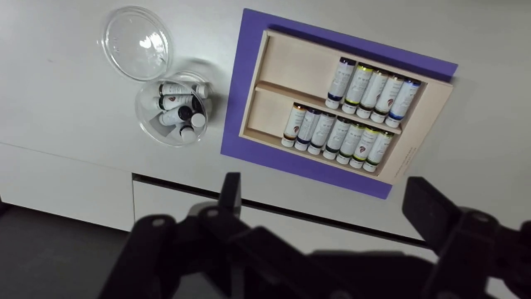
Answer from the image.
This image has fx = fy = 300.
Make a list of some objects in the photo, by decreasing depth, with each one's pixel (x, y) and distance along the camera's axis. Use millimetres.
- clear plastic container: [147, 116]; 519 mm
- small white bottle: [169, 88]; 509 mm
- clear plastic lid: [134, 40]; 502 mm
- small white bottle: [167, 103]; 499 mm
- small white bottle: [338, 133]; 498 mm
- small white bottle: [196, 105]; 496 mm
- small white bottle: [296, 118]; 496 mm
- small white bottle: [325, 122]; 492 mm
- small white bottle: [312, 116]; 491 mm
- small white bottle: [369, 137]; 490 mm
- small white bottle: [355, 131]; 489 mm
- small white bottle: [383, 140]; 489 mm
- small white bottle: [187, 132]; 486 mm
- wooden tray: [288, 70]; 480 mm
- small white bottle: [197, 120]; 473 mm
- small white bottle: [183, 113]; 470 mm
- purple mat: [253, 24]; 462 mm
- small white bottle: [361, 76]; 444 mm
- small white bottle: [346, 66]; 443 mm
- small white bottle: [378, 78]; 442 mm

